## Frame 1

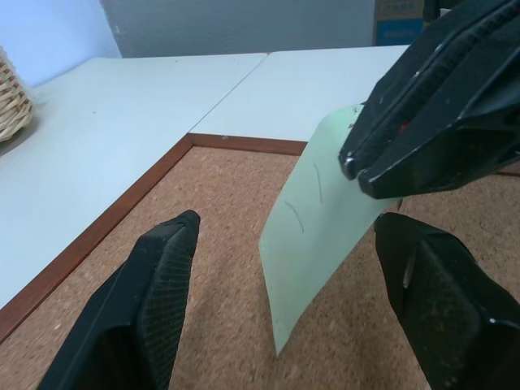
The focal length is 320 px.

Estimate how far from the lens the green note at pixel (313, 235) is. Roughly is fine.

about 10 centimeters

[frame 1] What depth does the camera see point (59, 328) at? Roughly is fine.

about 16 centimeters

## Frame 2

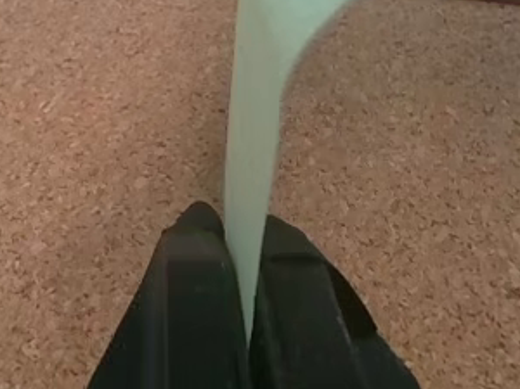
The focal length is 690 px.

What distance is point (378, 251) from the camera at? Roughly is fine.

about 14 centimeters

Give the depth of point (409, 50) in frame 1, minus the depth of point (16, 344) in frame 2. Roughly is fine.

-5 centimeters

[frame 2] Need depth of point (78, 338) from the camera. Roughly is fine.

about 12 centimeters

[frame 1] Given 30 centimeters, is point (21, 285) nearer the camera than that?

yep

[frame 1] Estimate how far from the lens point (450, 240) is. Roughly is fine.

about 7 centimeters

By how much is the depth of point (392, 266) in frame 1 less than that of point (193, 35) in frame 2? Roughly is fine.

11 centimeters

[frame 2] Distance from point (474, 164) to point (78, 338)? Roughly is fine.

about 9 centimeters

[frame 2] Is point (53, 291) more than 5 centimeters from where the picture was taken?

yep

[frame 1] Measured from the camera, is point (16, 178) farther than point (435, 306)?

yep

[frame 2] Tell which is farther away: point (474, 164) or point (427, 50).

point (427, 50)

